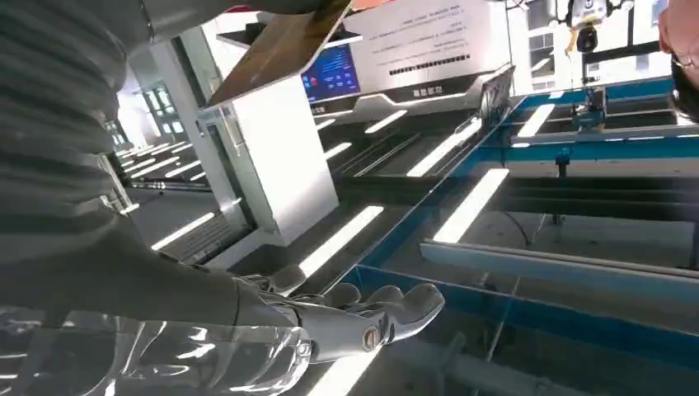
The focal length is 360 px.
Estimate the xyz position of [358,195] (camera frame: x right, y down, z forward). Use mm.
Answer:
(102, -57, 4199)

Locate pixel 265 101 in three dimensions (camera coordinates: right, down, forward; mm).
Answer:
(-794, -930, 3347)

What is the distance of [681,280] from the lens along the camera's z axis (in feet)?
5.89

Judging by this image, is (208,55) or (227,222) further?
(227,222)

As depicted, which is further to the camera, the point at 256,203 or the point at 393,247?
the point at 256,203

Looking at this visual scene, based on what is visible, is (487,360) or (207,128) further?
(207,128)

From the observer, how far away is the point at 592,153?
131.65 inches

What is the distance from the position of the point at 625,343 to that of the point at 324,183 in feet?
9.57

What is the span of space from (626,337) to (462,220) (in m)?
1.33

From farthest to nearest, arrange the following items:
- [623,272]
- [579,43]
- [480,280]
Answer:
[579,43]
[480,280]
[623,272]

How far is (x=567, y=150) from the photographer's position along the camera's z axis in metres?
3.48

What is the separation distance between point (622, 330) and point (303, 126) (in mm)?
3043

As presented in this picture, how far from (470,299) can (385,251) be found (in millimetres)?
753

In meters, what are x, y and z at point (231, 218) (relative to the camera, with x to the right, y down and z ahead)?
(-1.278, 0.187, 3.824)

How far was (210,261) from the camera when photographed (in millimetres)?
3430

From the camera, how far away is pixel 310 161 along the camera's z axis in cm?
380.9

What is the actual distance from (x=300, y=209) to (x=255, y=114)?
105.8cm

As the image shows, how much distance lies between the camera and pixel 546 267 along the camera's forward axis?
2.19m

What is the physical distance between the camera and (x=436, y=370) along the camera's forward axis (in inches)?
78.68

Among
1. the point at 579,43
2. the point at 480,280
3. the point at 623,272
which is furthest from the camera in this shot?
the point at 579,43

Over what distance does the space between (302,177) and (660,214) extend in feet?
9.99

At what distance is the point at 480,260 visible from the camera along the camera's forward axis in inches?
96.25

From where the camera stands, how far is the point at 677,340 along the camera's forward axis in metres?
1.60
